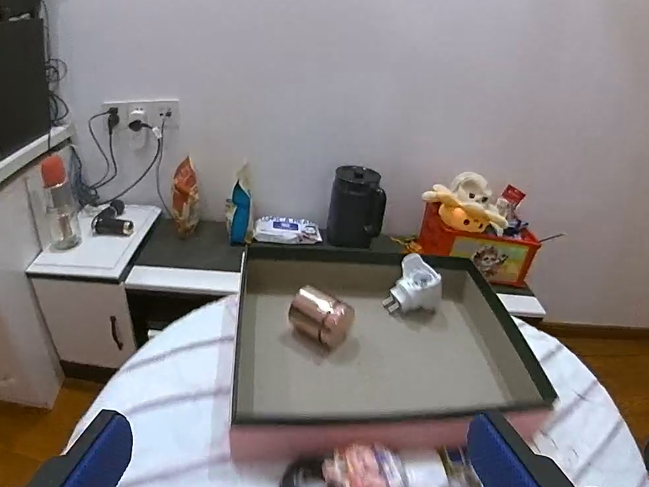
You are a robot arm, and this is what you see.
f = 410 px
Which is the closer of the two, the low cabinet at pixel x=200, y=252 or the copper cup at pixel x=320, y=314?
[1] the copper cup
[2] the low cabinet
1
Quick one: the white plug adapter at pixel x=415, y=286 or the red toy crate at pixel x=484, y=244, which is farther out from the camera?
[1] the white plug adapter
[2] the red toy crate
2
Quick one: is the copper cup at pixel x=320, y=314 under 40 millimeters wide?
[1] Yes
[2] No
2
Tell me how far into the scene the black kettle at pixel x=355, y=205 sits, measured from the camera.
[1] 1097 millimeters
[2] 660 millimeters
1
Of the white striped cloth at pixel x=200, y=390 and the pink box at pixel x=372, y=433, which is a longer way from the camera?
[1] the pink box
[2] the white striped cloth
2
